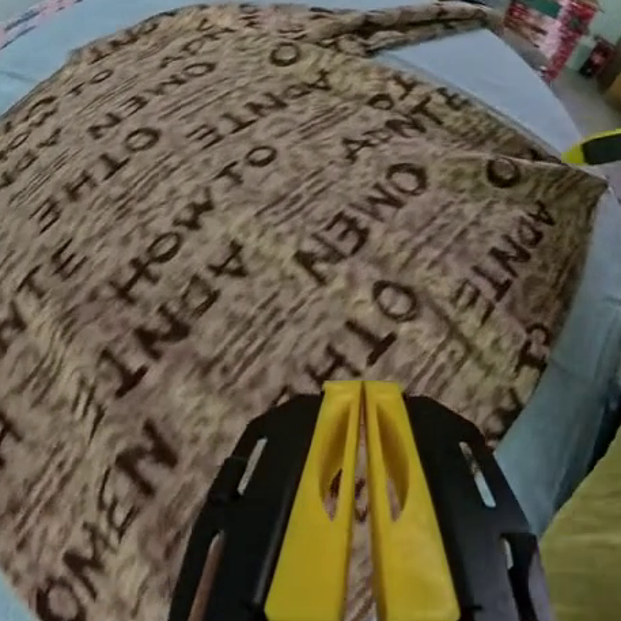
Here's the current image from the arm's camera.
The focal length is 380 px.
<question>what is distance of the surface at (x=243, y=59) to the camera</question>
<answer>21.8 in</answer>
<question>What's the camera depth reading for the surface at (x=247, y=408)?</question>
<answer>12.6 in</answer>
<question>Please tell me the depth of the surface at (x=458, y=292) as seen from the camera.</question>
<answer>14.9 in</answer>
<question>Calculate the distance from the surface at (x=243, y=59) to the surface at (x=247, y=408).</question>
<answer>21.3 in</answer>
